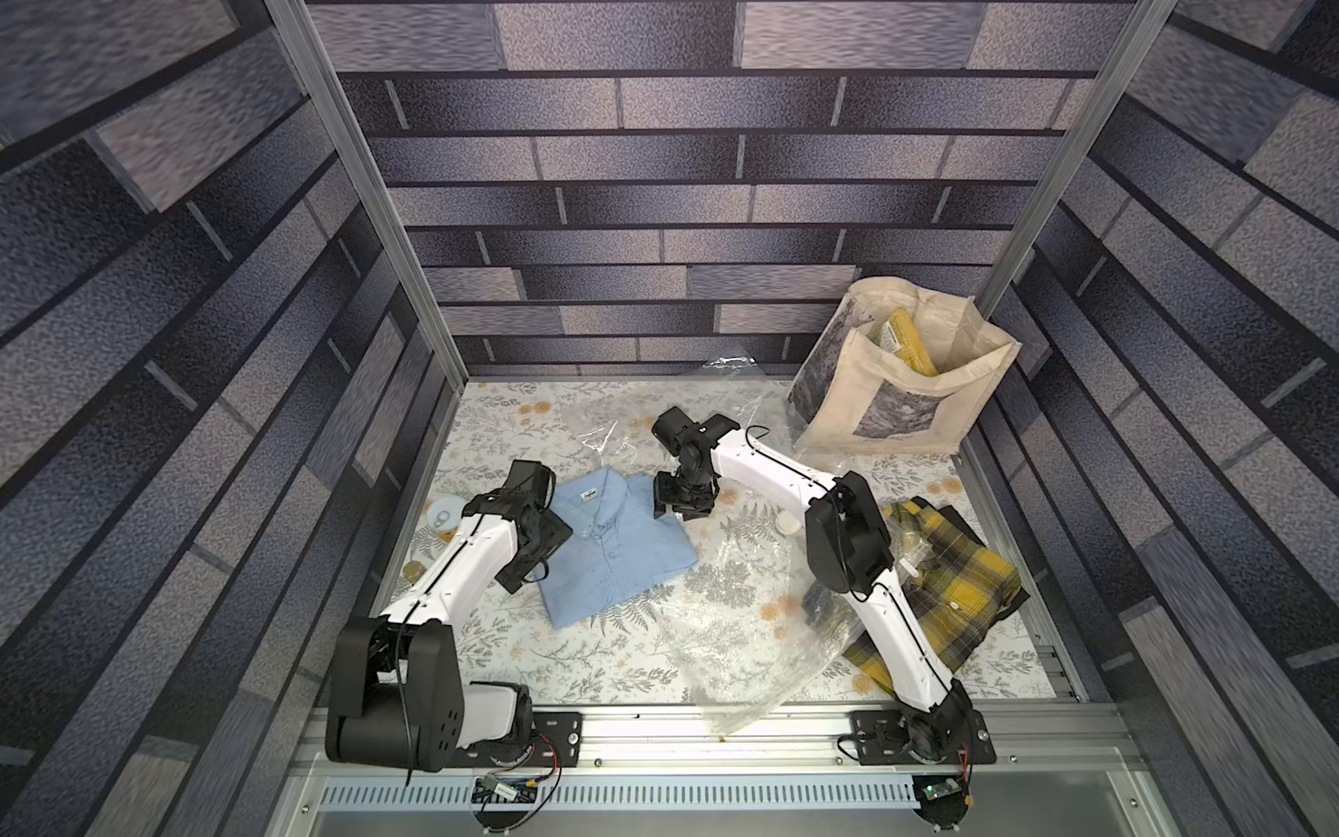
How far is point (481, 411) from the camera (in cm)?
117.0
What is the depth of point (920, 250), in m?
1.02
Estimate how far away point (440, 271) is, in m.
1.04
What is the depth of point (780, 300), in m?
1.10
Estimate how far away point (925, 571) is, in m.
0.87
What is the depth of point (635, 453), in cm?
105.3
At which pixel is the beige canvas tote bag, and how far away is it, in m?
(881, 365), 0.891 m
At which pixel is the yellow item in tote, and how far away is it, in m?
(897, 336), 0.991 m
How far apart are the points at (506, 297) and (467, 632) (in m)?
0.67
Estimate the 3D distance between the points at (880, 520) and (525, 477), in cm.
47.7
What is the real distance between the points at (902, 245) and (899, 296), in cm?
10.4
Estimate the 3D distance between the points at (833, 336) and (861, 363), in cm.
12.8
